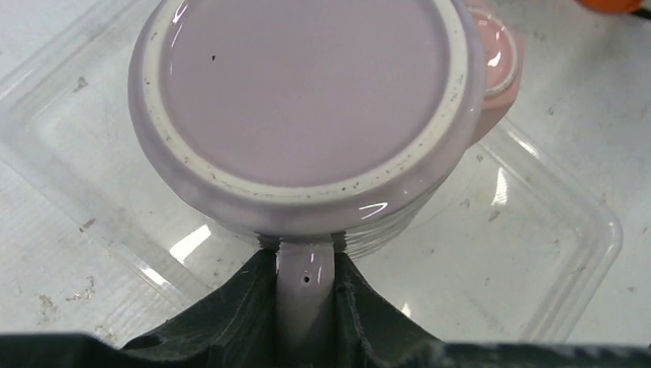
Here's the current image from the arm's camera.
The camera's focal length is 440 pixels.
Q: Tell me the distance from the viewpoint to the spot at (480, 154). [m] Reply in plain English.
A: It's about 0.332 m away.
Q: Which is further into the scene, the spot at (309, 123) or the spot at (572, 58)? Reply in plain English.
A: That's the spot at (572, 58).
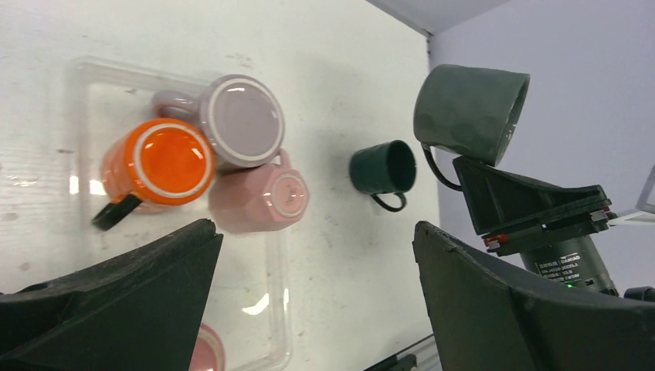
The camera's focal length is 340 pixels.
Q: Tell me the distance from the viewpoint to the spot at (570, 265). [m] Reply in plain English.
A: It's about 0.272 m away.
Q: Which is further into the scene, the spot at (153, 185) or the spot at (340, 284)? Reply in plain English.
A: That's the spot at (340, 284).
